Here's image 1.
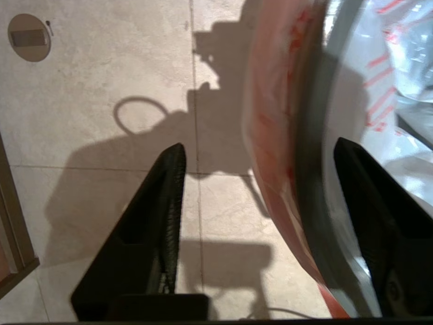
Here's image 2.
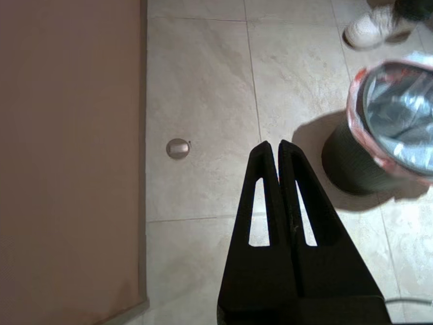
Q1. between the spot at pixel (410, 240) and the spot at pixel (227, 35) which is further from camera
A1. spot at pixel (227, 35)

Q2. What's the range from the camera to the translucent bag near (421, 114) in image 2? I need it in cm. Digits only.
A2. 66.2

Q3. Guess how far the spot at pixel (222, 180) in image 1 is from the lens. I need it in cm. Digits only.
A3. 45.0

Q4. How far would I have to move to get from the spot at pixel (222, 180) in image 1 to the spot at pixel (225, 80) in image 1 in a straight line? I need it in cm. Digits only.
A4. 14.2

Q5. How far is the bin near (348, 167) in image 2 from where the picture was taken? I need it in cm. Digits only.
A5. 69.7

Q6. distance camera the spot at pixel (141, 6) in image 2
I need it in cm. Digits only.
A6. 90.5

